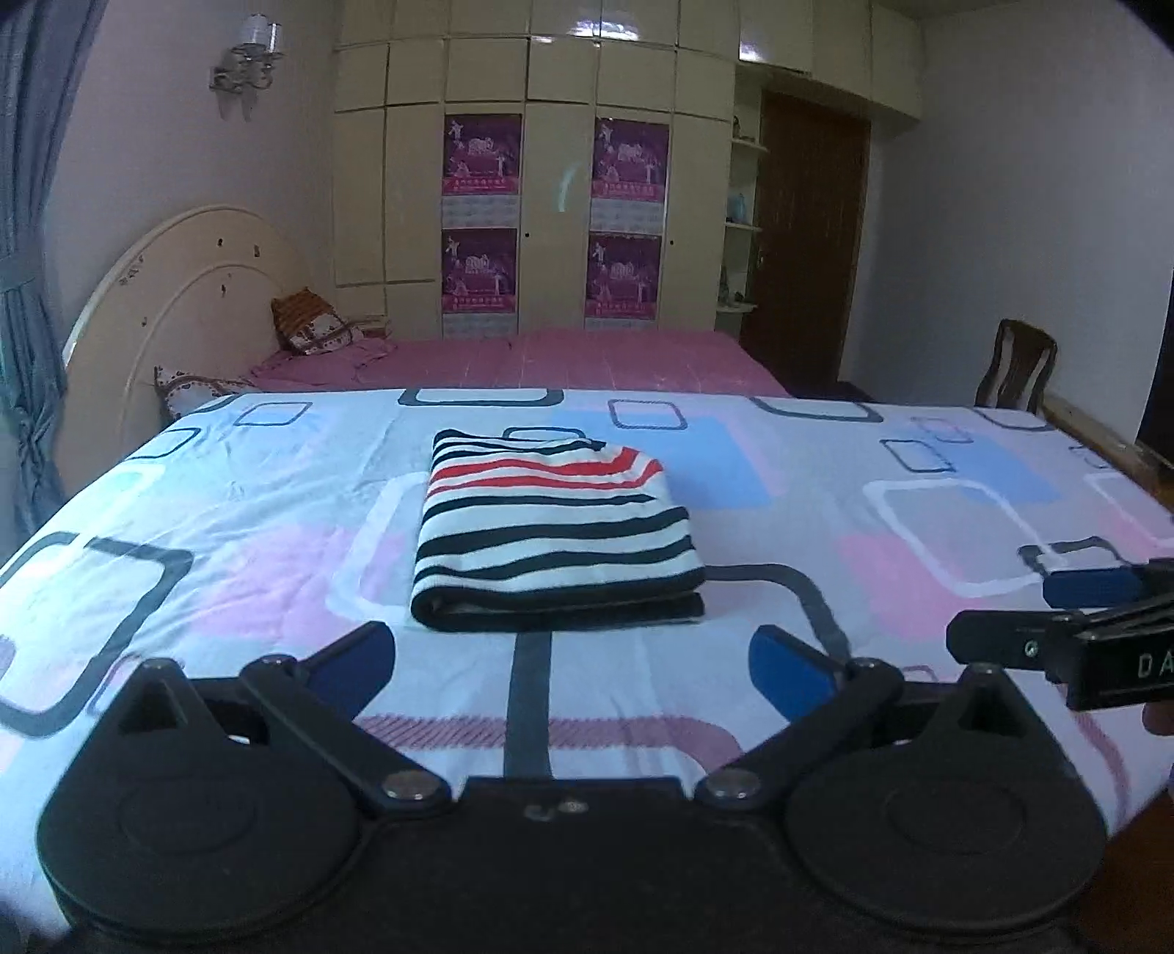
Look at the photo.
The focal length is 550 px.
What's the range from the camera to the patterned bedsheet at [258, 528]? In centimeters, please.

Approx. 46.5 cm

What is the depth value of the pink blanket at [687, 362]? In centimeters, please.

Approx. 186.6 cm

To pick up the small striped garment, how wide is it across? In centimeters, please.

Approx. 21.4 cm

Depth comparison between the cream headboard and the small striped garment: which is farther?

The cream headboard

